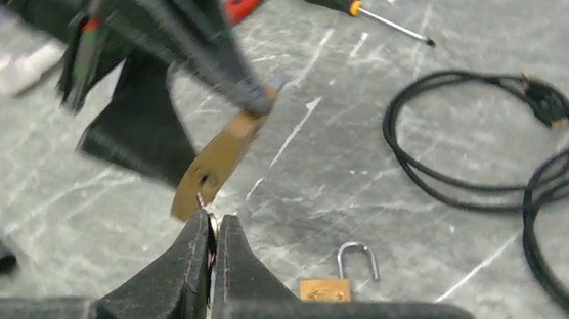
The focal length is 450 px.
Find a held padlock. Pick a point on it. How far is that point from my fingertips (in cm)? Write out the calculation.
Where the fingertips would meet: pixel (215, 224), depth ≈ 14.9 cm
Held padlock: pixel (216, 164), depth ≈ 19.9 cm
Ahead = object depth − fingertip depth = 19.9 − 14.9 = 5.0 cm
Right of the fingertips ≈ -0.2 cm
Down from the fingertips ≈ -2.1 cm
Total distance = √(ahead² + right² + down²) = √(5.0² + (-0.2)² + (-2.1)²) = 5.4 cm
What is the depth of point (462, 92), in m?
0.430
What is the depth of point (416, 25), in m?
0.498
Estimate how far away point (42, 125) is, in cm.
50.9
